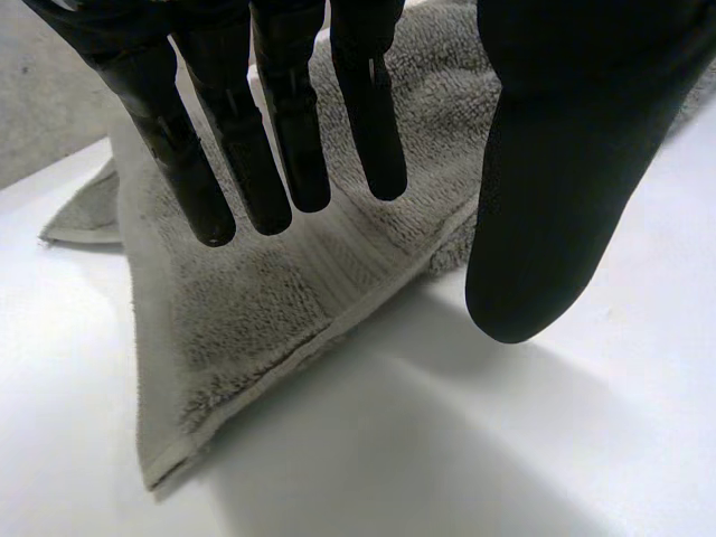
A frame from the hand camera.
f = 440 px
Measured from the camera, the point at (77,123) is 21.8 inches away.
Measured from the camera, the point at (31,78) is 20.2 inches away.
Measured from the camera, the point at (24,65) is 19.9 inches away.
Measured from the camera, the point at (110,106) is 22.3 inches away.
